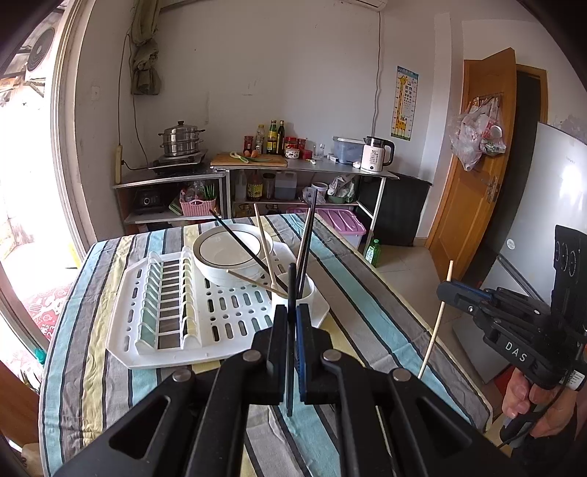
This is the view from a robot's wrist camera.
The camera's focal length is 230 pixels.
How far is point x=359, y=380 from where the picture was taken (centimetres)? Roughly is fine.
Around 6 cm
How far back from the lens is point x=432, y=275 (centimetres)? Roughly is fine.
Around 167 cm
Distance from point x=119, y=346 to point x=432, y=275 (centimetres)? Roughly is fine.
Around 207 cm
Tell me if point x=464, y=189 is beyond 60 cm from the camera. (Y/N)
Y
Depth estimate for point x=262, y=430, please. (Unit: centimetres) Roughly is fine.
Around 22 cm
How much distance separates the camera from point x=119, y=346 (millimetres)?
Around 265 mm
